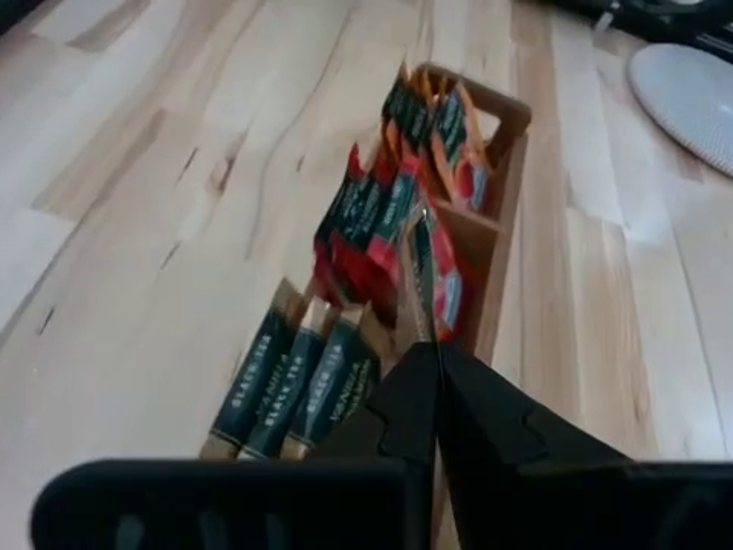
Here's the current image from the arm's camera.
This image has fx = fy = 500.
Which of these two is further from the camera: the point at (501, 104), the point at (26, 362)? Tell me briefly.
That would be the point at (501, 104).
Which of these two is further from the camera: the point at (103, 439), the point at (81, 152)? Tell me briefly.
That would be the point at (81, 152).
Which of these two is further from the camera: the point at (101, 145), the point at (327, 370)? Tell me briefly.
That would be the point at (101, 145).
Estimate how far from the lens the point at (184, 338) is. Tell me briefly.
Maybe 22 centimetres.
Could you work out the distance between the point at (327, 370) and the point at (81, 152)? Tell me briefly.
roughly 20 centimetres
